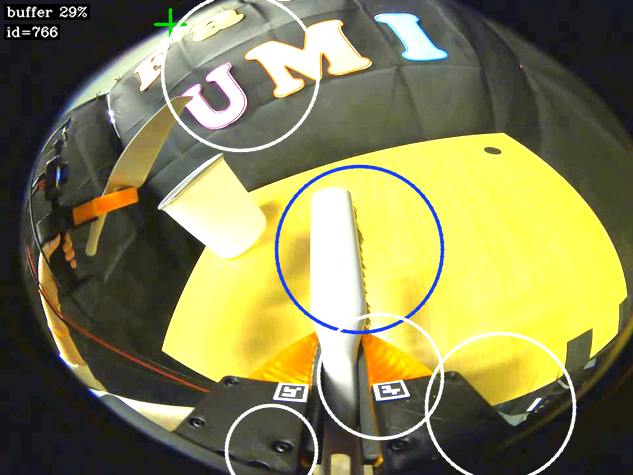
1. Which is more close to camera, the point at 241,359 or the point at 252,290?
the point at 241,359
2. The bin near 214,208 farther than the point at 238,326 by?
2 in
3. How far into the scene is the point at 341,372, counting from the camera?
4 in
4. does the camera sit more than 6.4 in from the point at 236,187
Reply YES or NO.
YES
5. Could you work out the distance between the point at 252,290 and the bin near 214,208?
7 in
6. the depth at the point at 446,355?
6 in
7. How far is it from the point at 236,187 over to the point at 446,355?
17 in
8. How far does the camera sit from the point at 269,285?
12 in
